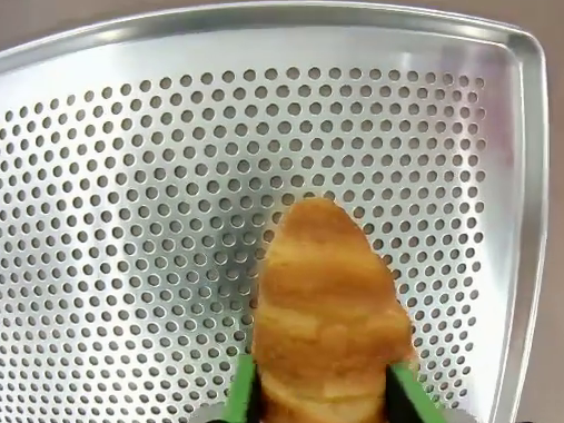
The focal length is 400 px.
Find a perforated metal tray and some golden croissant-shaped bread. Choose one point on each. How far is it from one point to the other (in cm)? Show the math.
Perforated metal tray: at (144, 146), depth ~ 13.9 cm
Golden croissant-shaped bread: at (332, 323), depth ~ 12.4 cm
Gap in the image plane ~ 9.6 cm
Depth gap = 13.9 - 12.4 = 1.5 cm
Straight-line distance = sqrt(gap in the image plane**2 + depth gap**2) = sqrt(9.6**2 + 1.5**2) = 9.7 cm
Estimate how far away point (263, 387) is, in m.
0.130
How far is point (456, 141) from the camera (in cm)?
16.1
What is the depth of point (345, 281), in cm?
12.5
